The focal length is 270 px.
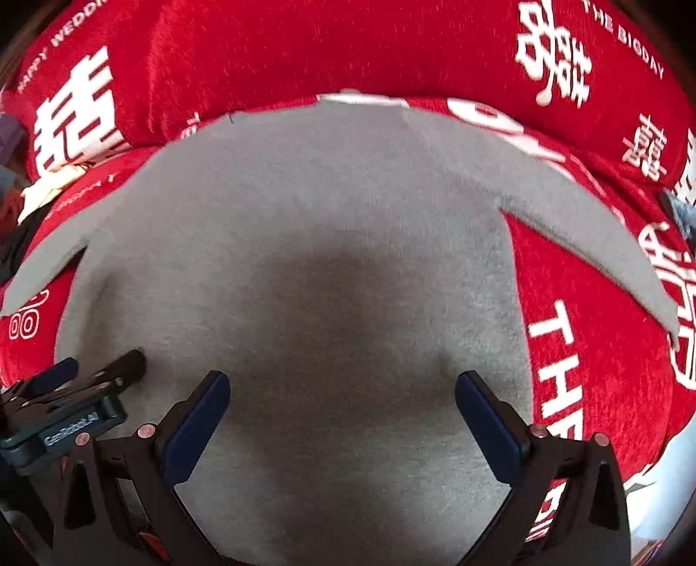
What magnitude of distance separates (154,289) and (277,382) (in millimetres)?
125

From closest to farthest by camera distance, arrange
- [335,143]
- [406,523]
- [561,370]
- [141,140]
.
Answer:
1. [406,523]
2. [561,370]
3. [335,143]
4. [141,140]

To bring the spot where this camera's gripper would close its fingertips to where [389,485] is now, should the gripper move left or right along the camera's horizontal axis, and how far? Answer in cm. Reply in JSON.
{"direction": "right", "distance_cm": 2.4}

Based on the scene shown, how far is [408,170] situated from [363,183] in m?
0.044

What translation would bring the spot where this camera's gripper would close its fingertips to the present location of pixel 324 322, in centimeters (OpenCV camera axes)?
(-1.0, -2.2, 2.2)

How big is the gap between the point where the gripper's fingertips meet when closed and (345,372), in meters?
0.010

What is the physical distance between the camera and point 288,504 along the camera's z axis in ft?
0.365

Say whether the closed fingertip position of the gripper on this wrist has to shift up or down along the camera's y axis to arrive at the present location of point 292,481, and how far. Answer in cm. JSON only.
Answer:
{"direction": "down", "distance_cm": 6.1}

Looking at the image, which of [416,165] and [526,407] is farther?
[416,165]

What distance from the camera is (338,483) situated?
0.377 feet

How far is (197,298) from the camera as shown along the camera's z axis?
16.4 centimetres

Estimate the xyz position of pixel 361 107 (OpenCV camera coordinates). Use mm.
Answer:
(25, -231, 269)

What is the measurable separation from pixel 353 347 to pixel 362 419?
3.9 cm

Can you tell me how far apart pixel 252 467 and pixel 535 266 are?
8.77 inches

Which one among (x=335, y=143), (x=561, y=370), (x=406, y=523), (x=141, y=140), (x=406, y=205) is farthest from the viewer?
(x=141, y=140)

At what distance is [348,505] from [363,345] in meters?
0.090

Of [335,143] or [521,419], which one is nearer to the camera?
[521,419]

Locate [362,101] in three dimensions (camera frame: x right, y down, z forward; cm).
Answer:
(2.9, -26.4, 29.3)

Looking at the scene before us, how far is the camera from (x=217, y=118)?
310mm

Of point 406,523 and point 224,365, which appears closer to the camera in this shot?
point 406,523

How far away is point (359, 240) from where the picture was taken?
17.3 cm

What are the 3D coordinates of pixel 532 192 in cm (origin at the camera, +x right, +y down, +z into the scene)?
(17.6, -9.6, 18.7)

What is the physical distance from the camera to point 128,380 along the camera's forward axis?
0.120m

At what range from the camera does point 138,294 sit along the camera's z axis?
0.560 ft

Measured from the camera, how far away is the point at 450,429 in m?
0.121

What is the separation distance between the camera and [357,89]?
289 millimetres

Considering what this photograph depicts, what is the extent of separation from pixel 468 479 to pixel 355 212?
186 millimetres
